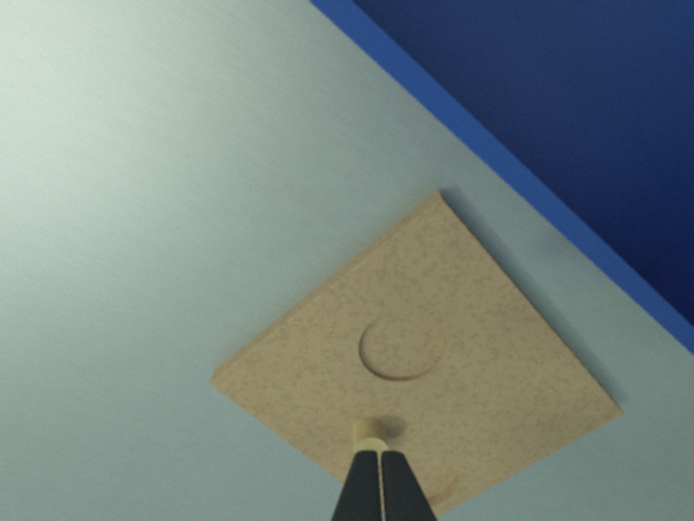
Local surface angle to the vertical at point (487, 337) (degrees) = 90 degrees
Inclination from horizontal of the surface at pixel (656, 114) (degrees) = 0 degrees
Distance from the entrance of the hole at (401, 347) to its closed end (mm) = 3 mm
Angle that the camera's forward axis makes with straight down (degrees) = 26 degrees
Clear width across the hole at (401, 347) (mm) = 41 mm
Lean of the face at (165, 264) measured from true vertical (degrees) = 90 degrees
